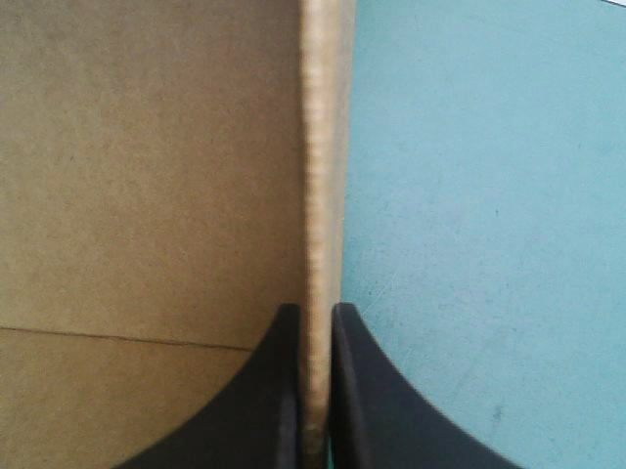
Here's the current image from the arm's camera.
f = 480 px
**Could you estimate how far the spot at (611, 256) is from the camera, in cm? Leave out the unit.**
36.6

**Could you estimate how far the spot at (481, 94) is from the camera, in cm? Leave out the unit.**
40.1

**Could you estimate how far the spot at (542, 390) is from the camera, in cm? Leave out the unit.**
34.5

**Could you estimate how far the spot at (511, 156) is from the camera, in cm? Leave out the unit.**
38.8

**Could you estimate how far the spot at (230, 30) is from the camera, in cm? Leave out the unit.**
16.5

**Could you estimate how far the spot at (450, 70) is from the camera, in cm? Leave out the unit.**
40.7

